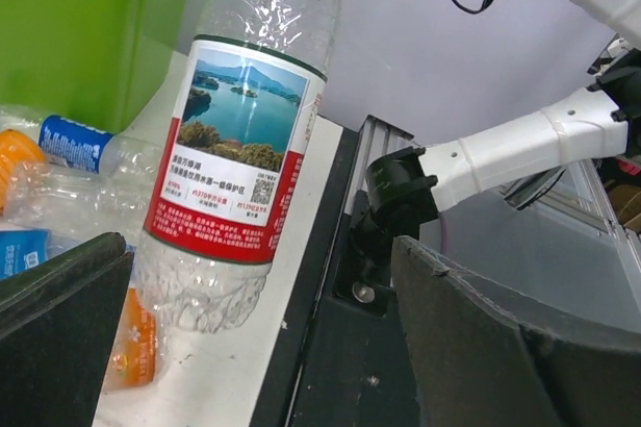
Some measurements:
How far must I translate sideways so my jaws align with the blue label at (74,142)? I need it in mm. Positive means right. -220
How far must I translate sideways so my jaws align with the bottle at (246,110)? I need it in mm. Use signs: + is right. -6
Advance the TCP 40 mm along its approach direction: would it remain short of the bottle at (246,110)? Yes
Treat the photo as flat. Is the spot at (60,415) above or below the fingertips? Below
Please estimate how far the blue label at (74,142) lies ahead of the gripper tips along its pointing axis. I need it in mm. 278
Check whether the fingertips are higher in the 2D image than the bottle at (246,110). No
